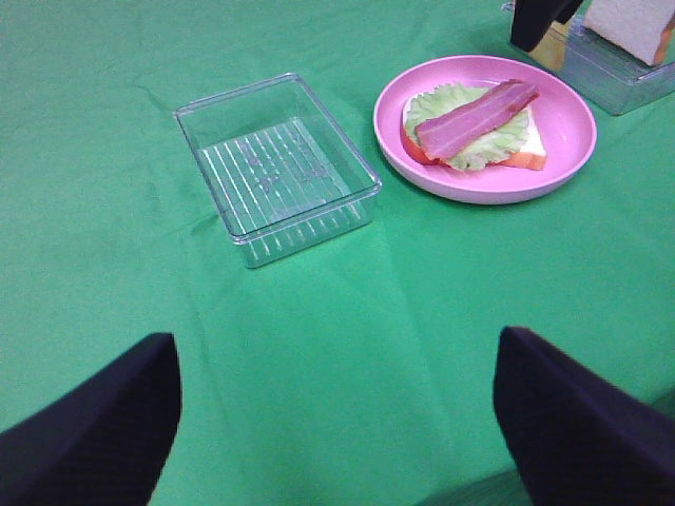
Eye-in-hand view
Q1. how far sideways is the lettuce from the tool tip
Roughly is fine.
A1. Should be 15 centimetres to the right.

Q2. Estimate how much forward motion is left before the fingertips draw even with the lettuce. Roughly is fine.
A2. Roughly 38 centimetres ahead of the tips.

